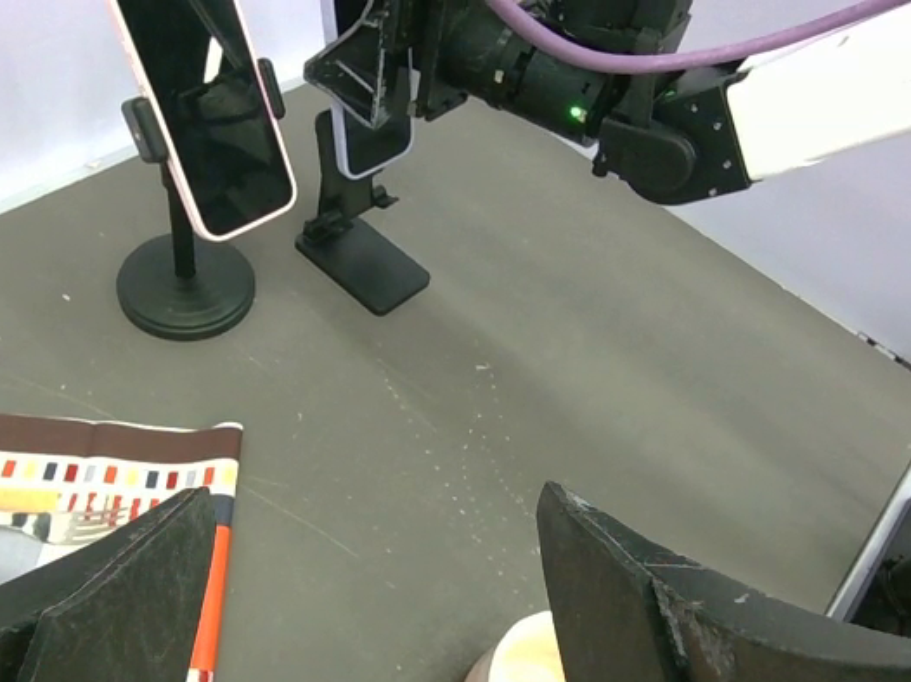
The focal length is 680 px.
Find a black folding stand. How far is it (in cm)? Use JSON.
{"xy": [357, 258], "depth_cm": 61.3}
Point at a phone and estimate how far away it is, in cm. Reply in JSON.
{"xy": [189, 51], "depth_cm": 38.0}
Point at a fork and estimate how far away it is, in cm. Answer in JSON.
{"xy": [51, 527], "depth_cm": 44.4}
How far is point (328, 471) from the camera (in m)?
0.50
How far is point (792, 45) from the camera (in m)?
0.32
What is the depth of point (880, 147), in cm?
61.6
